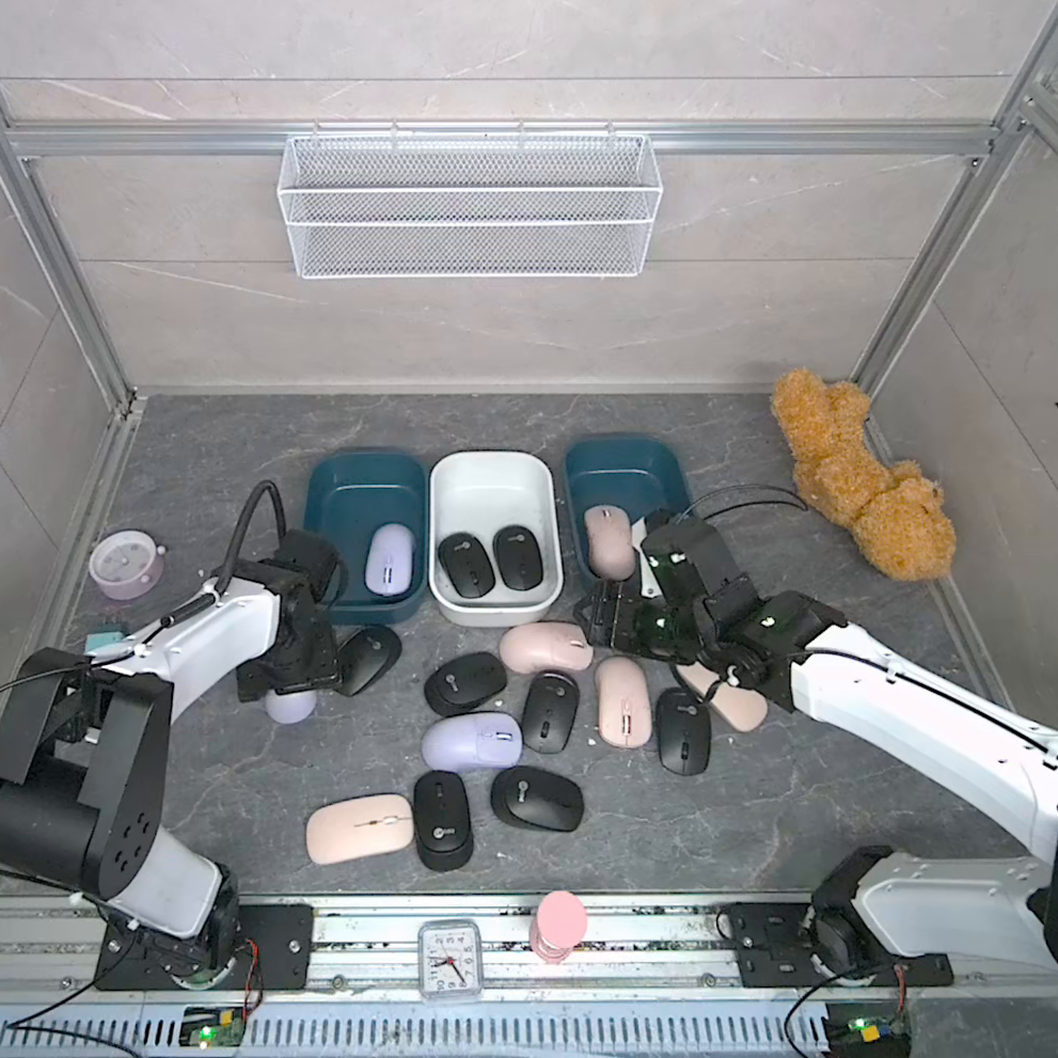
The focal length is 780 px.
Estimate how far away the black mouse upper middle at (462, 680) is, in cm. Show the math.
Actual size ≈ 9.9 cm
Edges: (424, 700), (501, 661)
Apparent size = sqrt((501 - 424)^2 + (700 - 661)^2) = 86 px
Depth = focal length * actual size / apparent size = 780 * 9.9 / 86 = 89.8 cm
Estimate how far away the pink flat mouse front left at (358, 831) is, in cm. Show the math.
Actual size ≈ 11.1 cm
Edges: (305, 831), (412, 831)
Apparent size = 412 - 305 = 107 px
Depth = focal length * actual size / apparent size = 780 * 11.1 / 107 = 80.9 cm
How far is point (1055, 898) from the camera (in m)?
0.436
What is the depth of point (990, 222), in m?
1.002
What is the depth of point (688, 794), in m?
0.847
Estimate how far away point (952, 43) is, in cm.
87.2
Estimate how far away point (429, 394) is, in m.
1.234
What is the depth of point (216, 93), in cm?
90.4
